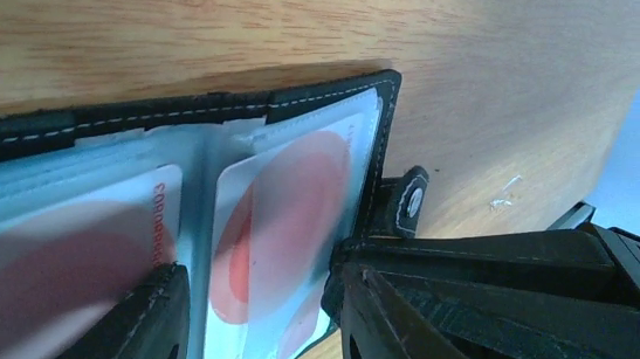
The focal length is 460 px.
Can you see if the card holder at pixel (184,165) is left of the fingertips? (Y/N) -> Y
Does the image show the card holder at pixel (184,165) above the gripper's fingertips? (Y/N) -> Y
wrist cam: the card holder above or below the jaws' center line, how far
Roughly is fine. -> 3 centimeters up
